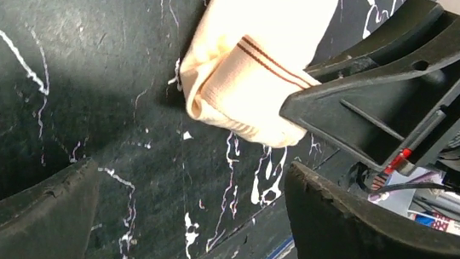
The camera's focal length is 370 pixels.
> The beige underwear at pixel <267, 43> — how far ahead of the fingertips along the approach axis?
0.066m
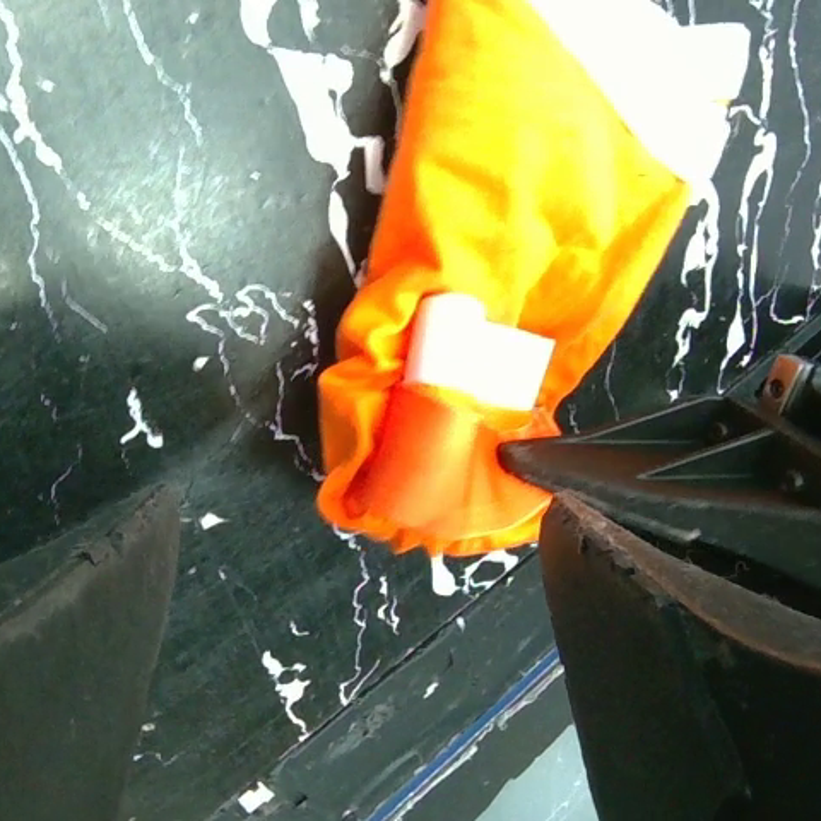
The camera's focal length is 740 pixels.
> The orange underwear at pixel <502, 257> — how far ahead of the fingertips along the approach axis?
0.064m
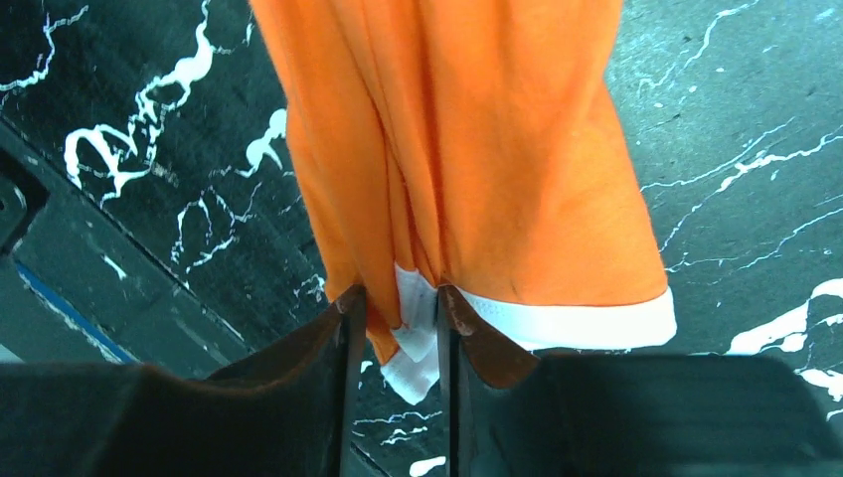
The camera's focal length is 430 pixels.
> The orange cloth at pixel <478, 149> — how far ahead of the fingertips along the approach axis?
0.020m
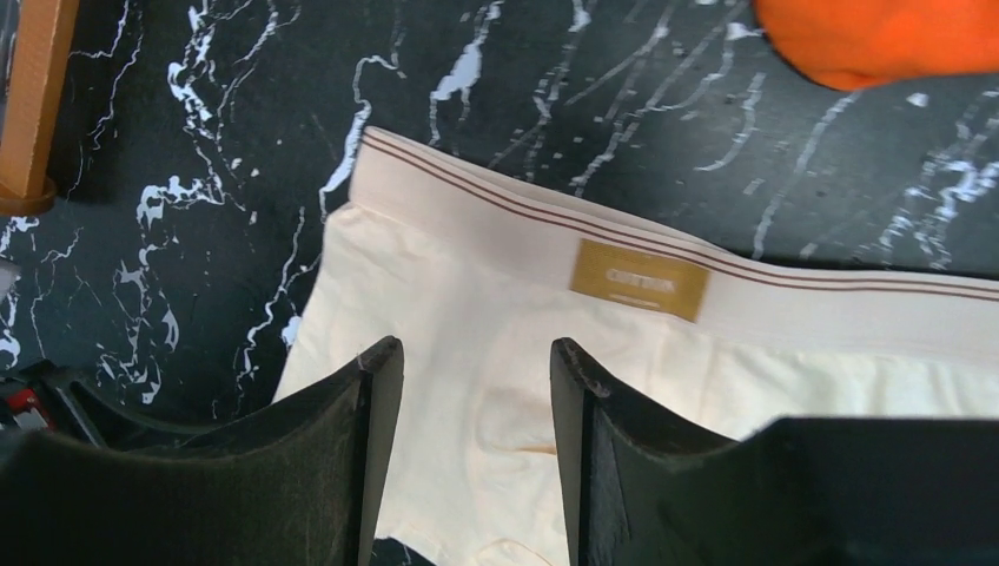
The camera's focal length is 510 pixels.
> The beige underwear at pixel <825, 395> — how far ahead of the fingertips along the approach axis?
0.019m
